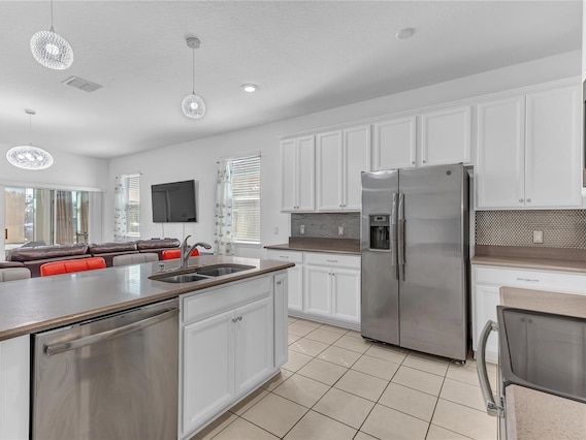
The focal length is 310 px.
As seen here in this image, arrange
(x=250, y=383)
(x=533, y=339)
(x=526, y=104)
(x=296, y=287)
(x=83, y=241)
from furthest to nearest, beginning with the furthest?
(x=83, y=241) → (x=296, y=287) → (x=526, y=104) → (x=250, y=383) → (x=533, y=339)

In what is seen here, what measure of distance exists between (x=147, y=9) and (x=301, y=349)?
3193 millimetres

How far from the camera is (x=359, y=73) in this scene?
332cm

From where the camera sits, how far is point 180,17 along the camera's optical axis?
232 centimetres

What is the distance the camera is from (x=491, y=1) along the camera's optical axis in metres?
2.26

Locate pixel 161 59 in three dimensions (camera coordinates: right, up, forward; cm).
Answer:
(-128, 156, 293)

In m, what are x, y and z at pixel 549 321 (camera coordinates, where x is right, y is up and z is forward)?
(1.02, -0.41, 1.27)

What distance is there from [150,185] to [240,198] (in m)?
2.81

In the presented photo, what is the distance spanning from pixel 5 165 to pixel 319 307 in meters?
6.96

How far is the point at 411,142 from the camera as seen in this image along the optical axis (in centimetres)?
335

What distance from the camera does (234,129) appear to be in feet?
17.2

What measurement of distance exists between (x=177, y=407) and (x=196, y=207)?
4.64 metres

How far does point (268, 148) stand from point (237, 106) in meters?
0.89

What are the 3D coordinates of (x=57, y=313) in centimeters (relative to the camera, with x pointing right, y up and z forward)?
(-96, -38, 121)

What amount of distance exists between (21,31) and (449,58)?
380cm

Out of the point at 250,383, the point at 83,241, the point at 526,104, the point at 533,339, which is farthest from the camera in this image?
the point at 83,241

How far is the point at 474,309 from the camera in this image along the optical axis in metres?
2.84

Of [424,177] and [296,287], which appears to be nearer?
[424,177]

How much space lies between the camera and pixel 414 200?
2991mm

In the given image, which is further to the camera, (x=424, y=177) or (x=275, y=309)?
(x=424, y=177)

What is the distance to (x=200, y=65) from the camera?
10.0ft

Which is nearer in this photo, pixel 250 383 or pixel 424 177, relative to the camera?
pixel 250 383

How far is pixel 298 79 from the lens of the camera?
3.41 metres
